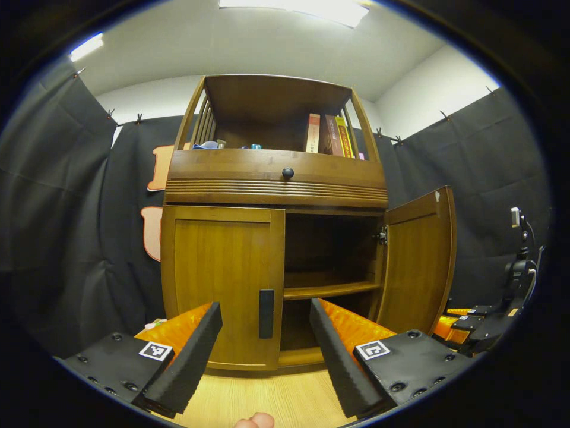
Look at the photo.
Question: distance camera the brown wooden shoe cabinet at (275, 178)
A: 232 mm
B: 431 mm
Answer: B

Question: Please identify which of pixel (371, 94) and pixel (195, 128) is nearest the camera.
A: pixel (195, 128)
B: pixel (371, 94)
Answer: A

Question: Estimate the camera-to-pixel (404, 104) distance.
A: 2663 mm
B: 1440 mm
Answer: B

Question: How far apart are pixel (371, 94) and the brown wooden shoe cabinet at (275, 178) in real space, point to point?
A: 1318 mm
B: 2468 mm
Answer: B

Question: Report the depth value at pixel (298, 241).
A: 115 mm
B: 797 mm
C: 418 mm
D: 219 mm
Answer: B

